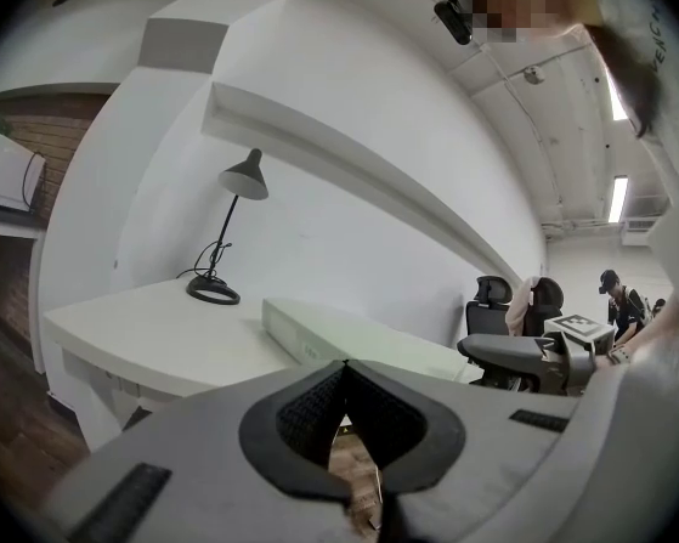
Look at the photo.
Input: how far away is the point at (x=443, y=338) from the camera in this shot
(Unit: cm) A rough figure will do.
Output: About 126 centimeters.
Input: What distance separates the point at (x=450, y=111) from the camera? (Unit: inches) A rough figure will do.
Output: About 41 inches.
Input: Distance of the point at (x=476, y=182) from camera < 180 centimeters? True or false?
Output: True.
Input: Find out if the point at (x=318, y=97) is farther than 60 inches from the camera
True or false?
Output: False.
